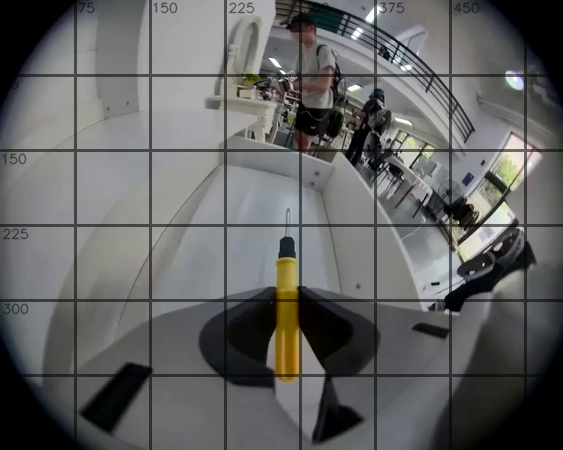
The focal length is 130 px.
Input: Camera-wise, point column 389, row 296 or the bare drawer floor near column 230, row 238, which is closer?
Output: point column 389, row 296
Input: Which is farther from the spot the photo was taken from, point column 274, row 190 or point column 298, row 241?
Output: point column 274, row 190
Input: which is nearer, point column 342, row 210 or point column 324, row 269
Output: point column 324, row 269
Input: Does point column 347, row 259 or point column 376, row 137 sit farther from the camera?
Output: point column 376, row 137
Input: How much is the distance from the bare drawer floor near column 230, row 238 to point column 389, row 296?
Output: 0.197 m
